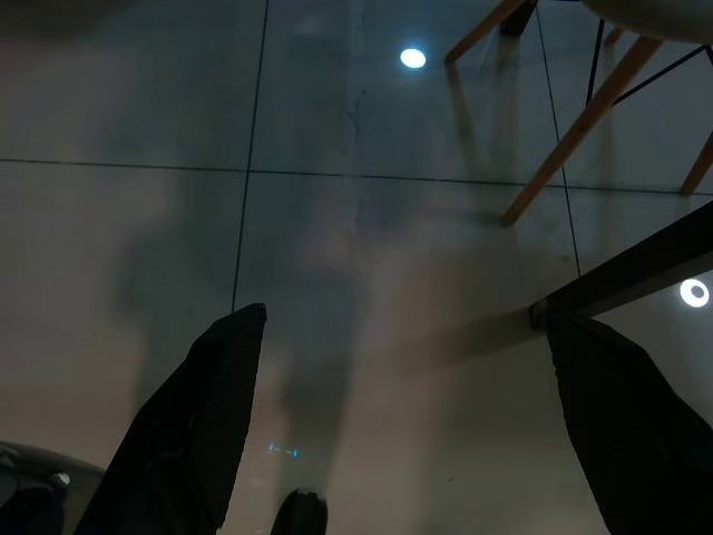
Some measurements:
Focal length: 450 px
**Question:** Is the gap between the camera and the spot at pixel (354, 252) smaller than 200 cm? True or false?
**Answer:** true

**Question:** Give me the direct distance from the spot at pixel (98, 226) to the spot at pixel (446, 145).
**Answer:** ~63.9 cm

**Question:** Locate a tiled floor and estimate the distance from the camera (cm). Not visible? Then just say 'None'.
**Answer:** (334, 222), 78.4 cm

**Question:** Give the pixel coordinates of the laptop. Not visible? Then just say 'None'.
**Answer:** None

